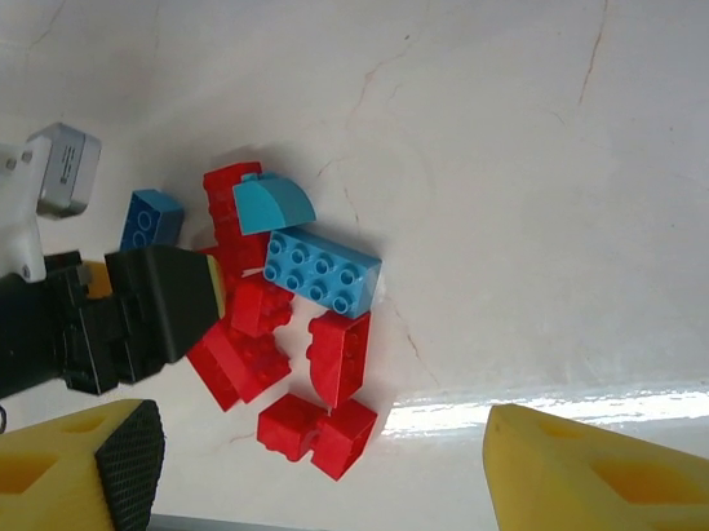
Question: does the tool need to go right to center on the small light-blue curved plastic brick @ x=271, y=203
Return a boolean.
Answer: false

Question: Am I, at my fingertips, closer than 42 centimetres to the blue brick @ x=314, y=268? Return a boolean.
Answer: true

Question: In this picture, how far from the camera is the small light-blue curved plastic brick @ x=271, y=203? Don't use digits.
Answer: twenty-eight centimetres

